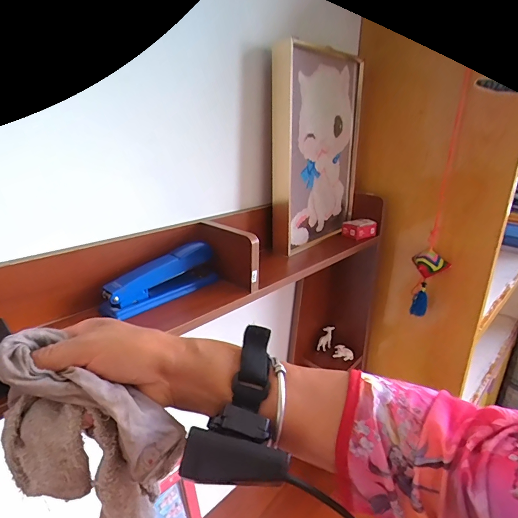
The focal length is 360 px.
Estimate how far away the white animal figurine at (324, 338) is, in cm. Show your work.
Opposite edges: (329, 325), (322, 351)
Actual span ≈ 6.1 cm
Span in the image = √((329 − 322)² + (351 − 325)²) = 27 px
Distance = focal length × actual span / span in the image = 360 × 6.1 / 27 = 81.3 cm
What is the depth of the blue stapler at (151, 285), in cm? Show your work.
Opposite edges: (100, 306), (212, 258)
Actual span ≈ 15.0 cm
Span in the image = √((212 − 100)² + (306 − 258)²) = 122 px
Distance = focal length × actual span / span in the image = 360 × 15.0 / 122 = 44.3 cm
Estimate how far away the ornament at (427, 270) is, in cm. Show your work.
Opposite edges: (439, 254), (409, 313)
Actual span ≈ 12.6 cm
Span in the image = √((439 − 409)² + (313 − 254)²) = 66 px
Distance = focal length × actual span / span in the image = 360 × 12.6 / 66 = 68.7 cm
